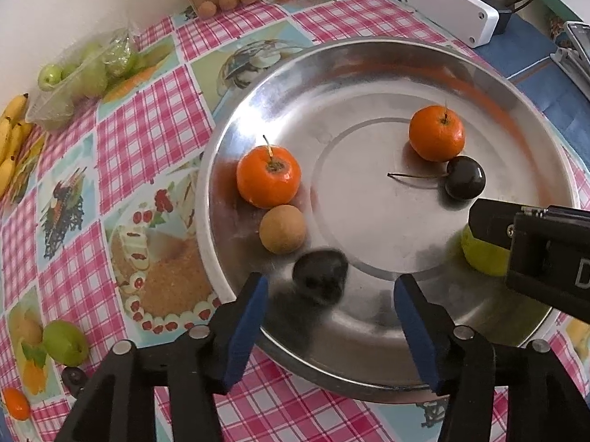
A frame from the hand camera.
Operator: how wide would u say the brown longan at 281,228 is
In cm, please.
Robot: 2.6 cm
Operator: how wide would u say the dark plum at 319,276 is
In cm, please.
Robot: 2.8 cm
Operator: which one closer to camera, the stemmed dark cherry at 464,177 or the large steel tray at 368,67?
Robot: the stemmed dark cherry
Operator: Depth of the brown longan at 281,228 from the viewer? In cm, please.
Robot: 14.1 cm
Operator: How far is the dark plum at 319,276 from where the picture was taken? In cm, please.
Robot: 13.0 cm
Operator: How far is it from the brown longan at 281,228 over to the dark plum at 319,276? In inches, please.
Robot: 1.2 in
